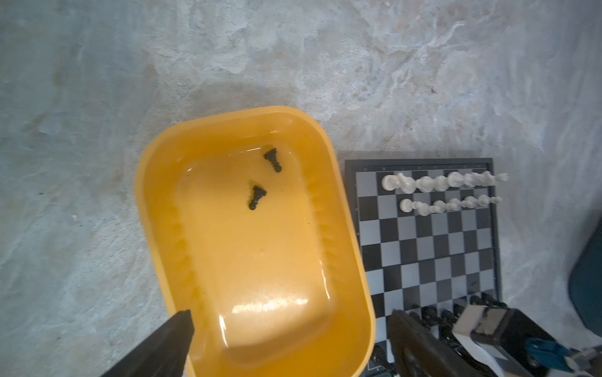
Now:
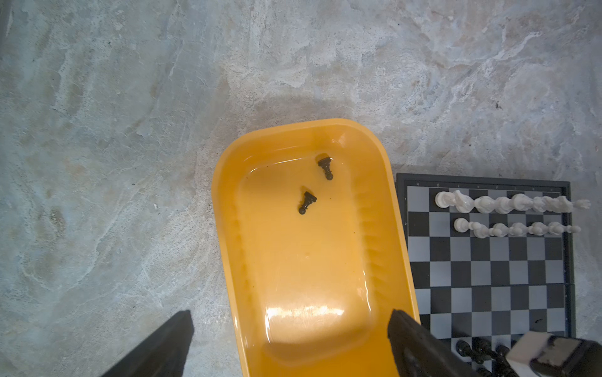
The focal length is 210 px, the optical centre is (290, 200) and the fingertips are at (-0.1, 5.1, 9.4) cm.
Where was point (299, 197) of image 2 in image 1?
[248, 192]
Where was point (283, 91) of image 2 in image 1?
[222, 78]
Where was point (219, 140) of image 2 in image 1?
[149, 135]
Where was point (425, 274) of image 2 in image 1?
[377, 255]
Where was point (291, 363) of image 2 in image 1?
[252, 365]
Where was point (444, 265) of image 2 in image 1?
[393, 245]
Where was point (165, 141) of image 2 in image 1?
[80, 139]
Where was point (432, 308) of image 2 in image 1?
[385, 287]
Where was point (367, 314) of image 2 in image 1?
[327, 302]
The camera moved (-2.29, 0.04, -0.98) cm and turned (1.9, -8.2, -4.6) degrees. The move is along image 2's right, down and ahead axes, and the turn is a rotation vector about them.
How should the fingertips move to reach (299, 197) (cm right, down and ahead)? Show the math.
Match in image 1: (248, 192)
Lens distortion: small
With the camera's turn undone = (248, 192) rotated by (-1.9, 8.2, 4.6) degrees = (279, 197)
Disparity in x = 279 - 299 = -20 px
Pixels from centre = 279 - 290 = -11 px
Depth = (focal length * move right - pixels from centre * move ahead) / disparity = (210 * (-2.29) - (-11) * (-0.98)) / (-20) = (-480.9 - 10.78) / (-20) = -491.68 / (-20) = 24.6 cm
Right of the camera = (x - centre x) * depth / focal length = (299 - 290) * 24.6 / 210 = 1.1 cm
Down from the camera = (y - centre y) * depth / focal length = (197 - 200) * 24.6 / 210 = -0.4 cm
Offset = (right, down, depth) - fingertips = (1.1, -0.4, 24.6) - (-0.1, 5.1, 9.4) = (1.2, -5.5, 15.2) cm
Between the fingers? no
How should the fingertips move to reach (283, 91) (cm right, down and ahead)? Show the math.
Match in image 1: (222, 78)
Lens distortion: small
With the camera's turn undone = (222, 78) rotated by (-1.9, 8.2, 4.6) degrees = (264, 87)
Disparity in x = 264 - 283 = -19 px
Pixels from centre = 264 - 290 = -26 px
Depth = (focal length * move right - pixels from centre * move ahead) / disparity = (210 * (-2.29) - (-26) * (-0.98)) / (-19) = (-480.9 - 25.48) / (-19) = -506.38 / (-19) = 26.7 cm
Right of the camera: about -0.9 cm
Down from the camera: about -12.9 cm
Offset = (right, down, depth) - fingertips = (-0.9, -12.9, 26.7) - (-0.1, 5.1, 9.4) = (-0.8, -18.0, 17.3) cm
Between the fingers? no
